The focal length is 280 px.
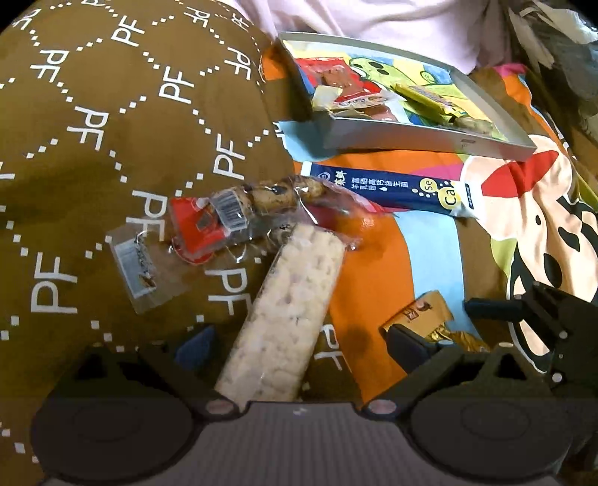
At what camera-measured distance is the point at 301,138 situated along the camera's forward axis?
0.245m

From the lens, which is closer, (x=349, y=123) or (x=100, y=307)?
(x=100, y=307)

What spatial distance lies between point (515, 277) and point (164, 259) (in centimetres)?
31.7

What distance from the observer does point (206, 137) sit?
0.175 meters

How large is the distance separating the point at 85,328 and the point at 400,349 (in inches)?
5.80

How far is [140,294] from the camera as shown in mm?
129

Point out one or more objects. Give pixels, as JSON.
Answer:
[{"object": "long clear-wrapped white puffed-rice bar", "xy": [295, 303]}]

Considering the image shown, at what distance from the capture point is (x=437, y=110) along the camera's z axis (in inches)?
10.40

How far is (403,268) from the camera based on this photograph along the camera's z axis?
195 mm

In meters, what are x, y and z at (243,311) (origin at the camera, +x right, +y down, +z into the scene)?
(-0.033, 0.030, 0.155)

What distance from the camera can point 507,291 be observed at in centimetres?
21.2

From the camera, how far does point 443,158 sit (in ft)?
0.837

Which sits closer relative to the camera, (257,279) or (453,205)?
(257,279)

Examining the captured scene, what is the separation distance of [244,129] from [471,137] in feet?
0.763

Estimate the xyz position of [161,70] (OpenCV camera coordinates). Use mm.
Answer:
(-103, -140, 150)

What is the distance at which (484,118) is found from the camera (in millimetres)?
342

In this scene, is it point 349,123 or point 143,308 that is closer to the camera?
point 143,308

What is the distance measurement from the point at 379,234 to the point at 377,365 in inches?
3.86
